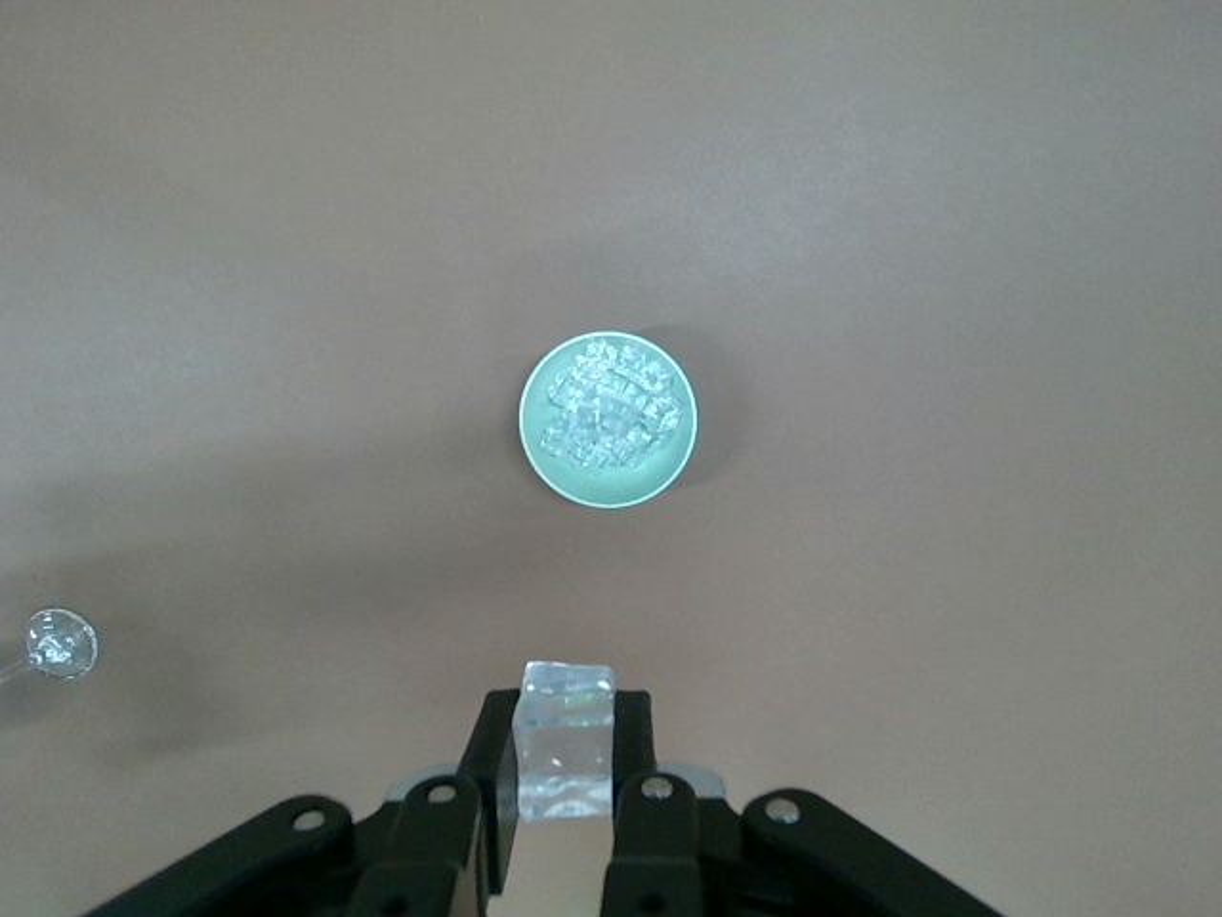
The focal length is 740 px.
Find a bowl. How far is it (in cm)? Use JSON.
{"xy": [682, 444], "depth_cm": 57.8}
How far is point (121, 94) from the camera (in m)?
0.583
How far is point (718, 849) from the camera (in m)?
0.109
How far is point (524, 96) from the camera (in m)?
0.566
